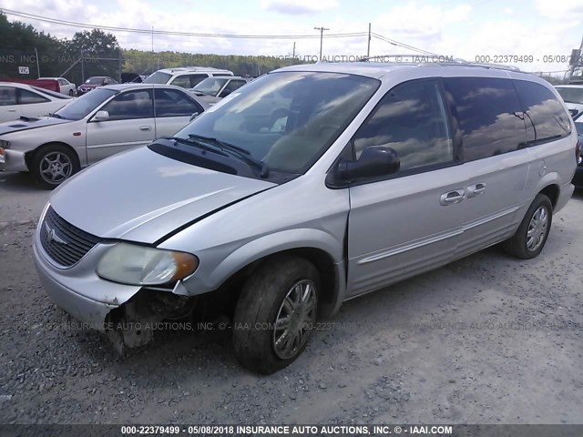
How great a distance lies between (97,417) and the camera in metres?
2.52

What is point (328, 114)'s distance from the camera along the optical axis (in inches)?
129

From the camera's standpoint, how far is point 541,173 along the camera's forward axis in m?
4.64

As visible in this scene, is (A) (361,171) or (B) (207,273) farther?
(A) (361,171)

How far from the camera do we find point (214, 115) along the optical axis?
390 cm

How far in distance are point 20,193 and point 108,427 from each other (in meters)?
5.42

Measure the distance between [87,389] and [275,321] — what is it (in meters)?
1.10

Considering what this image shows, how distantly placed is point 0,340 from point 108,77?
115ft

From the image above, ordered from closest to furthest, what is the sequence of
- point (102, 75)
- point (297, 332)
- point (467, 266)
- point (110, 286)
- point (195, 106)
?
point (110, 286)
point (297, 332)
point (467, 266)
point (195, 106)
point (102, 75)

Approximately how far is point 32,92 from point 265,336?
391 inches

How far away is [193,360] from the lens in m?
3.02

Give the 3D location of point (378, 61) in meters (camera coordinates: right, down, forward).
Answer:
(0.78, -1.42, 4.41)

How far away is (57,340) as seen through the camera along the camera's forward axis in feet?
10.3

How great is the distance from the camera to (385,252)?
10.9 ft

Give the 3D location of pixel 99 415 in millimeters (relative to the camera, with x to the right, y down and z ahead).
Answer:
(-995, 1024, 2535)

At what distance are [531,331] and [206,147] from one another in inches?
108

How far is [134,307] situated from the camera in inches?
103

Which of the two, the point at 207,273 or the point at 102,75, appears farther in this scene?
the point at 102,75

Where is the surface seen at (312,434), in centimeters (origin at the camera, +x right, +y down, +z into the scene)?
(11, 111, 250)

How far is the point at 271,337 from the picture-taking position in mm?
2781

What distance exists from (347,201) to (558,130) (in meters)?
3.17

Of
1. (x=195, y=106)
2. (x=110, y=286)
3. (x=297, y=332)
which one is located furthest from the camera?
(x=195, y=106)

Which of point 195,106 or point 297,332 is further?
point 195,106
